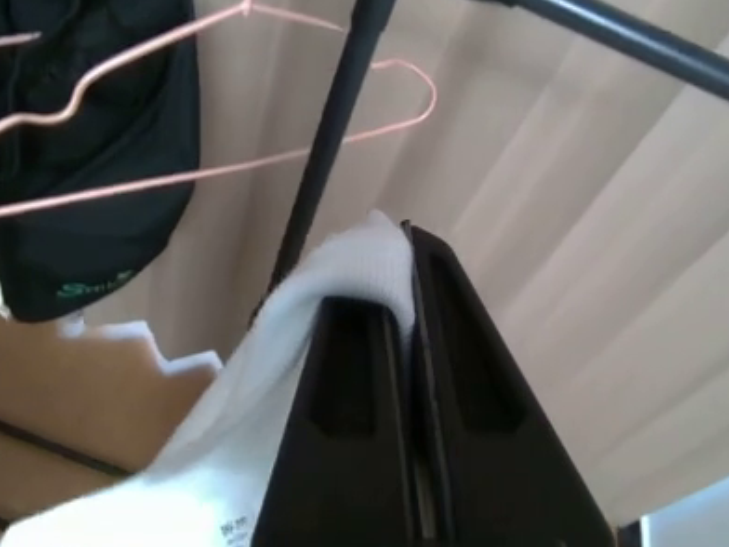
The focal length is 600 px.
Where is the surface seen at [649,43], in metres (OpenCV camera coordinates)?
(0.168, -0.135, 0.356)

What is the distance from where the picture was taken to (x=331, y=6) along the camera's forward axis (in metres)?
0.815

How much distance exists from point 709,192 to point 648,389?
46.9 centimetres

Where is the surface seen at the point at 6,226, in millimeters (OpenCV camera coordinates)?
(-353, -47, 583)

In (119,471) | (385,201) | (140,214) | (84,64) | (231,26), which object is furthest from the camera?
(119,471)

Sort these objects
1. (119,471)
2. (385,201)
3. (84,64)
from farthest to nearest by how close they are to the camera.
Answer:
(119,471)
(385,201)
(84,64)

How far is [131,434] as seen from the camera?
133.0 centimetres

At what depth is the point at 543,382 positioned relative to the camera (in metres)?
1.241

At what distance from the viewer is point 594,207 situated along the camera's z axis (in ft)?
3.014

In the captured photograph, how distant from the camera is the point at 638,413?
1.234 meters

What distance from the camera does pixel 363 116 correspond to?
91.6cm

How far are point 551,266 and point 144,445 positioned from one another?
0.942 meters

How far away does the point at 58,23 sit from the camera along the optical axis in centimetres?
51.9

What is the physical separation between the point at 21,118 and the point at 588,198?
75.1 cm

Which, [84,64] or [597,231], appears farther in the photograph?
[597,231]

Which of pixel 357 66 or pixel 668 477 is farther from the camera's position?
pixel 668 477

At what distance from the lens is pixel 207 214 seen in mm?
1105

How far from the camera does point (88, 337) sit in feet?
4.713

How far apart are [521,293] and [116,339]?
3.196ft

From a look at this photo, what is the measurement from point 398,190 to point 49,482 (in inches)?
36.61

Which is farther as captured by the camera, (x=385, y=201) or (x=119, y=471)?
(x=119, y=471)

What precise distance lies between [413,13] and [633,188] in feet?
1.313

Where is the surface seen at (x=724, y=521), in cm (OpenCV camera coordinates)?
(73.3, 50.6, 123.4)
